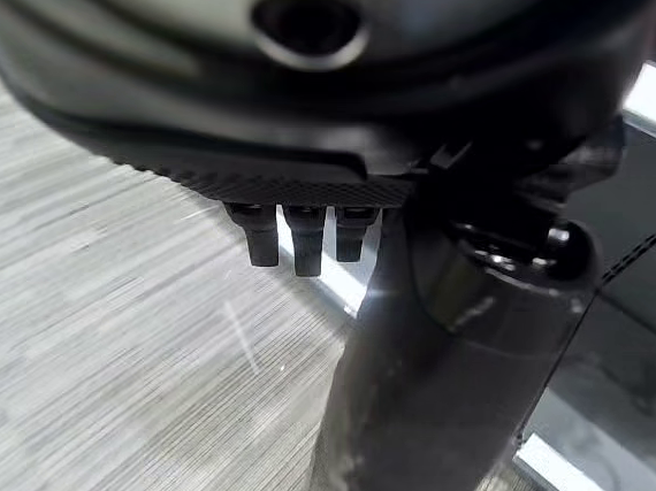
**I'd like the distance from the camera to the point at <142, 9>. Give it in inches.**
1.8 inches

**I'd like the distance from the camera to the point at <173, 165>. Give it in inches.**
2.5 inches

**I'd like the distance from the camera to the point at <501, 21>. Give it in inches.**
1.7 inches

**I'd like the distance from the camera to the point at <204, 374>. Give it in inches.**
22.7 inches

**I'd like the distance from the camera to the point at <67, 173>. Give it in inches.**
33.0 inches

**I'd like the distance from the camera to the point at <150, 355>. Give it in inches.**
23.3 inches

